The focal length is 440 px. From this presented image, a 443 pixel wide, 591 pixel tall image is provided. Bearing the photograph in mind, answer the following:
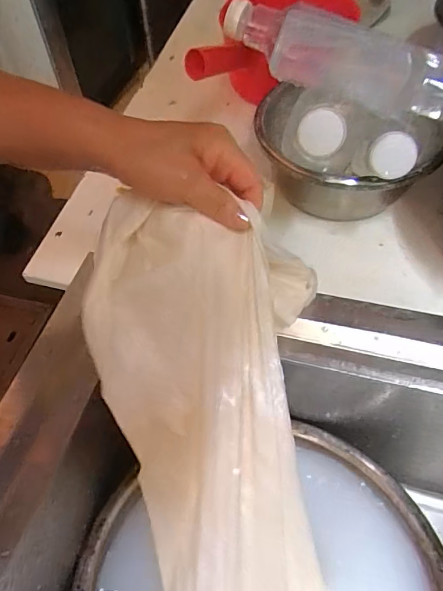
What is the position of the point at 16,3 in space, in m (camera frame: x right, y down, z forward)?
(-0.712, -1.007, 1.472)

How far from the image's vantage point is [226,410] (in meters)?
0.331

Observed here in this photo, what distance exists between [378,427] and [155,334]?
0.275 metres

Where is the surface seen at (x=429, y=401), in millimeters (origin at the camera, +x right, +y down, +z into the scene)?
(175, 90, 383)

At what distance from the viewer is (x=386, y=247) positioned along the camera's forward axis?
527 mm

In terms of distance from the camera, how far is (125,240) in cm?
31.5

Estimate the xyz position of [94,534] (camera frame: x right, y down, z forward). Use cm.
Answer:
(-12.8, 23.8, 42.5)

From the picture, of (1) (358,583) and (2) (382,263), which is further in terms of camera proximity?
(2) (382,263)

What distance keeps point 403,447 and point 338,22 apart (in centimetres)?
45.6

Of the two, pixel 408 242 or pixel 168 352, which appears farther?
pixel 408 242

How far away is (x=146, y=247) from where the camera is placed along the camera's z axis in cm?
32.0

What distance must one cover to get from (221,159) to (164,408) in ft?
0.614

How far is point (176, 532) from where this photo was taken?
1.146ft

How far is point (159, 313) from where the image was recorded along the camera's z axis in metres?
0.326

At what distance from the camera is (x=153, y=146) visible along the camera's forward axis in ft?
0.910

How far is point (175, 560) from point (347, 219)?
405mm

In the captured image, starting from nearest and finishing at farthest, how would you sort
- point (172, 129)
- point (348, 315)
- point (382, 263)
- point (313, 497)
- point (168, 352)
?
point (172, 129) < point (168, 352) < point (348, 315) < point (313, 497) < point (382, 263)

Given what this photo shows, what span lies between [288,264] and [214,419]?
15.4 centimetres

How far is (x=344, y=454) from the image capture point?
0.477 meters

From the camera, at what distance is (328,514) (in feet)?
1.470

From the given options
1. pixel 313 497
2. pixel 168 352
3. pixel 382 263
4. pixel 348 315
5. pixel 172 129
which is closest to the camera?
pixel 172 129

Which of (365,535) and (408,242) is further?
(408,242)

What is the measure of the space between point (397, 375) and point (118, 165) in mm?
280
